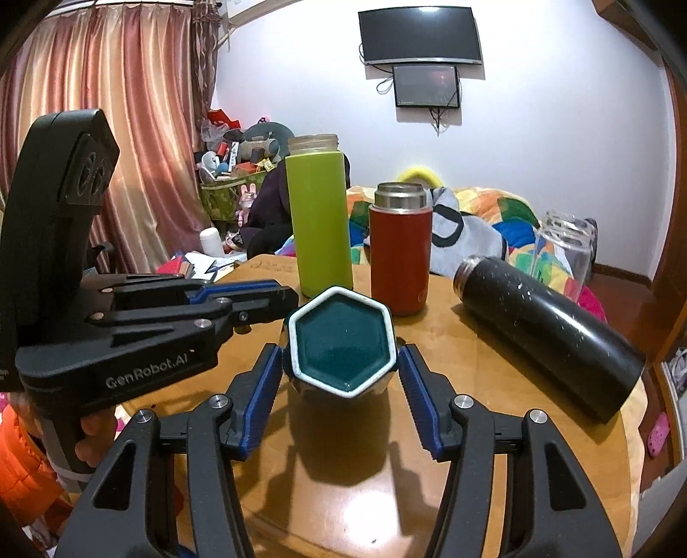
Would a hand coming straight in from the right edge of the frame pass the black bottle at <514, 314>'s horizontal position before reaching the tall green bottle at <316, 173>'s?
yes
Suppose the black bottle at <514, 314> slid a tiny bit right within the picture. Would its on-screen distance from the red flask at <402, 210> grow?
yes
